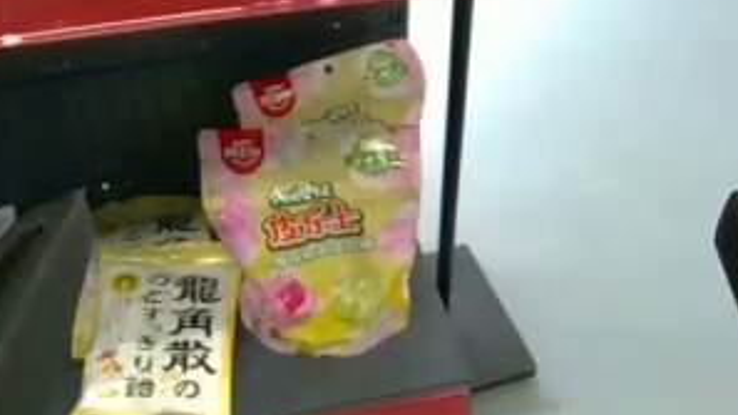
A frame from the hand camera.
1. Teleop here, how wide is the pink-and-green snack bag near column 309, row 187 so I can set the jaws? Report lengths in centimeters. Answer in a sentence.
The width across the pink-and-green snack bag near column 309, row 187 works out to 15.2 cm.
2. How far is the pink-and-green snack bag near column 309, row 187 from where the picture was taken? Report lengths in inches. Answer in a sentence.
The estimated depth of the pink-and-green snack bag near column 309, row 187 from the camera is 24.6 in.
